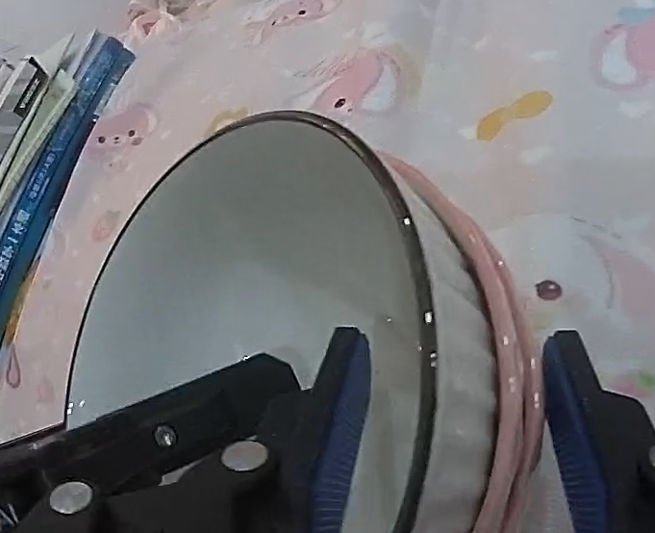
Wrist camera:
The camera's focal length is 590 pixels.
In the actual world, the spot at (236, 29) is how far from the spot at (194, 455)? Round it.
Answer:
Approximately 12 inches
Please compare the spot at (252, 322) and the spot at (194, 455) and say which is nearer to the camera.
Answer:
The spot at (194, 455)
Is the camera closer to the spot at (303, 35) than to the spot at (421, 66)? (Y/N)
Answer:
N
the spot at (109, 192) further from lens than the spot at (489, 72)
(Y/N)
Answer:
Y
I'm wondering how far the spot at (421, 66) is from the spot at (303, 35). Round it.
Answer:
Approximately 4 inches
